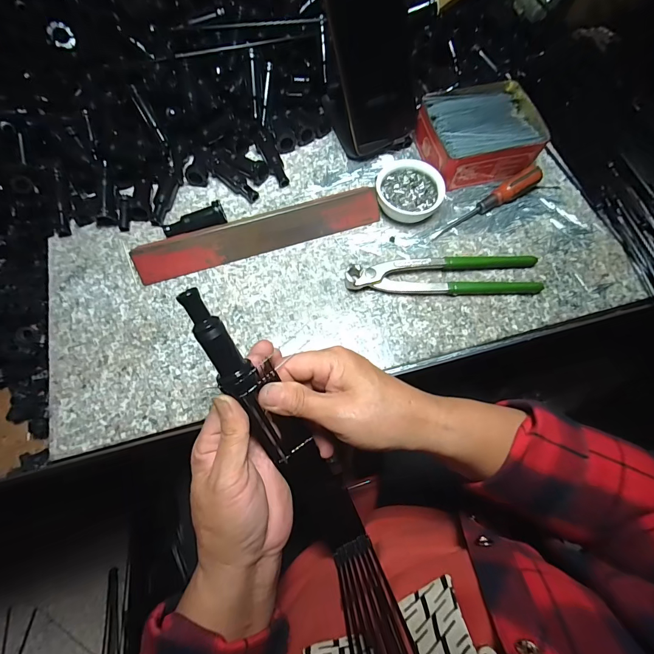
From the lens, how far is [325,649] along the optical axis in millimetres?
219

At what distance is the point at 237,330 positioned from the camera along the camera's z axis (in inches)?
13.74

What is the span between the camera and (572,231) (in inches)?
15.67

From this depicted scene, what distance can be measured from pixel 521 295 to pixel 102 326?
0.426m

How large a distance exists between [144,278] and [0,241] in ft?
0.582

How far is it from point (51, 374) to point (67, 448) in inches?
2.90

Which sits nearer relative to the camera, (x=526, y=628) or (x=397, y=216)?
(x=526, y=628)

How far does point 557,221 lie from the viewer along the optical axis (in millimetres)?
402

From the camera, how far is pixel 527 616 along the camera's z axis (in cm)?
19.1

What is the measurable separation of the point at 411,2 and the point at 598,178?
0.321 m

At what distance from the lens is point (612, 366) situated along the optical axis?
2.031 feet

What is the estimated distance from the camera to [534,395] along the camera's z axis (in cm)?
81.8

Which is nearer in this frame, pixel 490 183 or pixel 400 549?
pixel 400 549

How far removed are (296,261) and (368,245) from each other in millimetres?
80

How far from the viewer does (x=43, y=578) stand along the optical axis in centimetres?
94.3

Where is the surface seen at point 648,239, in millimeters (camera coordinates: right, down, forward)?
(347, -95, 381)

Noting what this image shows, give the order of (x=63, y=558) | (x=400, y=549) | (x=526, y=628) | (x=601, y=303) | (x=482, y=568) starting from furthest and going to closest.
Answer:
(x=63, y=558) > (x=601, y=303) > (x=400, y=549) > (x=482, y=568) > (x=526, y=628)

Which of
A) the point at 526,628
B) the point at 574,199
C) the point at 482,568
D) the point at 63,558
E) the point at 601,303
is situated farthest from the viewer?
the point at 63,558

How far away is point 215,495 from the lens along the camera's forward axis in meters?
0.211

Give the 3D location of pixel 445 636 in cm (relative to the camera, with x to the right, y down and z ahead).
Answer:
(6.8, 17.7, 20.2)

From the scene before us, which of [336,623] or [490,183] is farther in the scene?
[490,183]

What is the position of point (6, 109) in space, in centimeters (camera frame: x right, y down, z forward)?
(-35.3, -23.9, 38.9)

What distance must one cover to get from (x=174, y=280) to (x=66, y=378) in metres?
0.134
